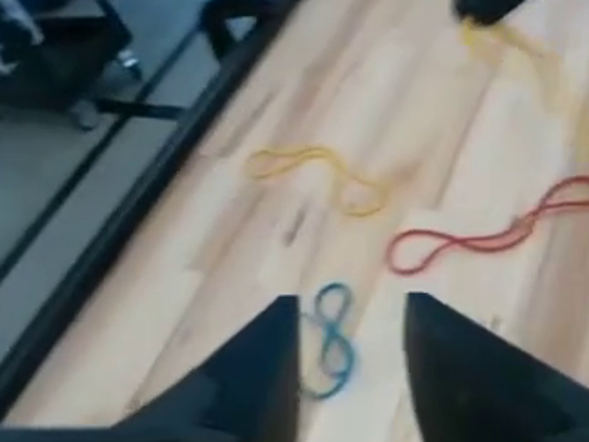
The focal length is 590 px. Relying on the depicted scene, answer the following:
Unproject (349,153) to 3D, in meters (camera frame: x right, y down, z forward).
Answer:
(0.045, -0.055, 0.480)

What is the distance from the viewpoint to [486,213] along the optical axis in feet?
1.304

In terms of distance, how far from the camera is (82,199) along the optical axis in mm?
2075

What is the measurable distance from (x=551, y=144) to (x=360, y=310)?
0.597ft

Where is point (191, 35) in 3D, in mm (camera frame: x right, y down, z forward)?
(-444, -804, 2553)

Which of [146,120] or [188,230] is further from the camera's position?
[146,120]

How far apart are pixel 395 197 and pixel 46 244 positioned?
5.909ft

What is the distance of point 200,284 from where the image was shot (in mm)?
448

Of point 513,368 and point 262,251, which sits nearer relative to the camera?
point 513,368

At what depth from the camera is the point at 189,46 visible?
2490 mm

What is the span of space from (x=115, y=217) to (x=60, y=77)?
6.415 ft

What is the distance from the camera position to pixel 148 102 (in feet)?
7.627

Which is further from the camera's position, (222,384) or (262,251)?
(262,251)

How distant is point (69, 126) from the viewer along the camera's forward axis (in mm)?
2427

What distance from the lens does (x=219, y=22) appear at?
658mm

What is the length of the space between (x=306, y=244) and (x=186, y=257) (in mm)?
102

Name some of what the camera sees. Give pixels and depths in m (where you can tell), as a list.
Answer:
- thin yellow band (559, 93)
- teal figure-eight (328, 337): 0.380 m
- red band (526, 222)

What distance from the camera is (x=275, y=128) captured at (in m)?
0.535
